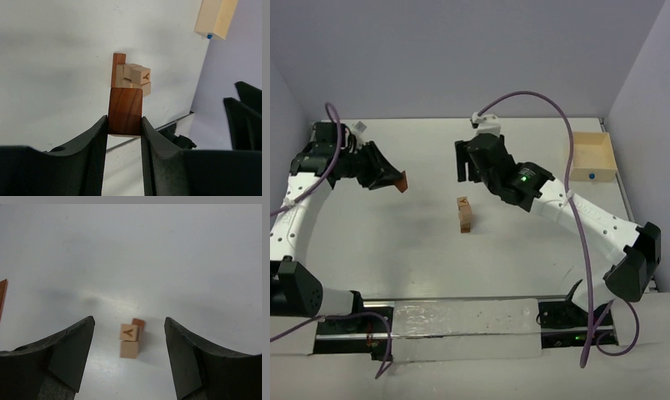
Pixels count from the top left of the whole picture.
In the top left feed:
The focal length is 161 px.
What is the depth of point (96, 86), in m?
0.390
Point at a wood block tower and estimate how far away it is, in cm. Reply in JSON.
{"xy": [133, 78], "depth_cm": 35.3}
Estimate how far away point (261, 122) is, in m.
0.201
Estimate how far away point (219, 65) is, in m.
0.767
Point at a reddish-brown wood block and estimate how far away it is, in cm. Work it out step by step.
Pixel: (125, 111)
Edges: (123, 136), (126, 88)
Size in the image = √((126 - 123)² + (136 - 88)²) = 48 px
Actual size ≈ 4.2 cm
Depth = focal length × actual size / size in the image = 161 × 4.2 / 48 = 14.1 cm
